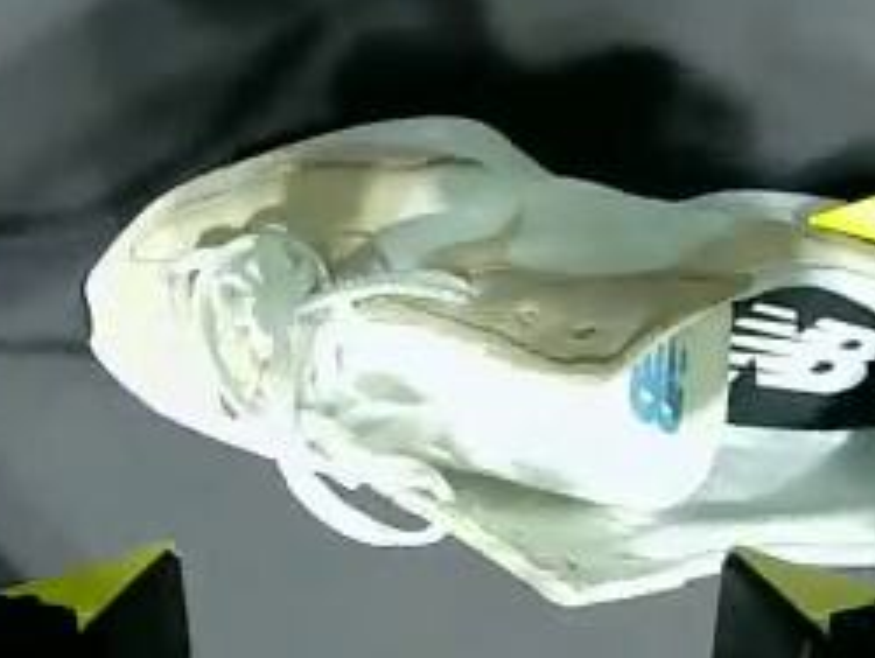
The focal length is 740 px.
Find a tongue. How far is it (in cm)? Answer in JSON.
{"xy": [624, 439], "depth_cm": 18.1}
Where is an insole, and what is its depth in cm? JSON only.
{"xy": [817, 365], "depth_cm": 20.3}
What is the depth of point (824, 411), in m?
0.211
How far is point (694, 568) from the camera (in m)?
0.175
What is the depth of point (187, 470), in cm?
30.4
